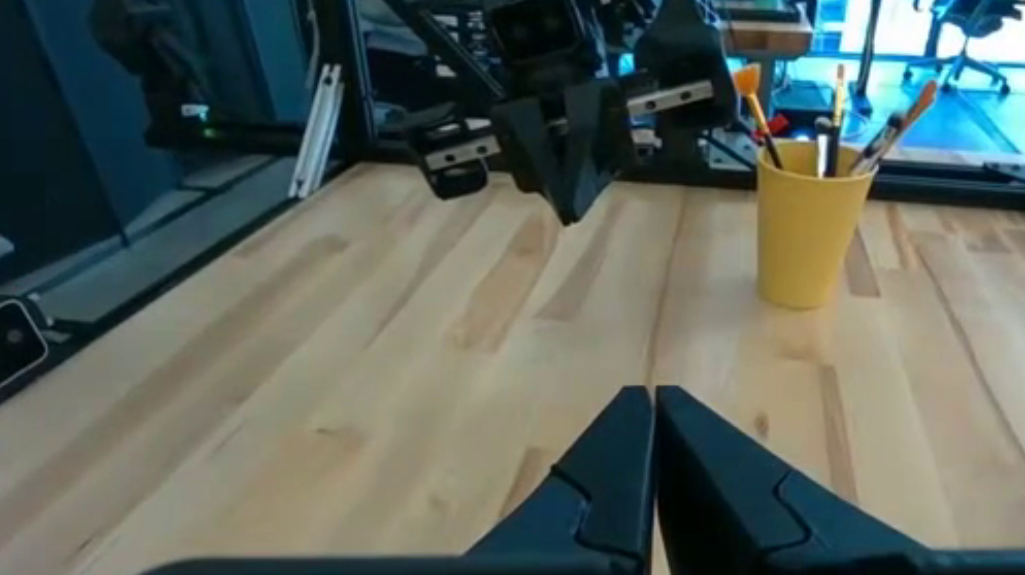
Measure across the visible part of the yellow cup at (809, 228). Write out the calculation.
Real size ≈ 6.5 cm
Opposite edges: (759, 210), (848, 242)
Size in pixels = √((848 − 759)² + (242 − 210)²) = 95 px
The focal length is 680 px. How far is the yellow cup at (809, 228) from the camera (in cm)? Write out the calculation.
Depth = focal length × real size / size in pixels = 680 × 6.5 / 95 = 46.5 cm
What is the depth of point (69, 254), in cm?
208.2
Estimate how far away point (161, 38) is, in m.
0.726
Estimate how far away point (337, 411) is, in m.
0.396
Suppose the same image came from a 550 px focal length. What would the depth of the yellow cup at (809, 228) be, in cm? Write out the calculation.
Depth = focal length × real size / size in pixels = 550 × 6.5 / 95 = 37.6 cm
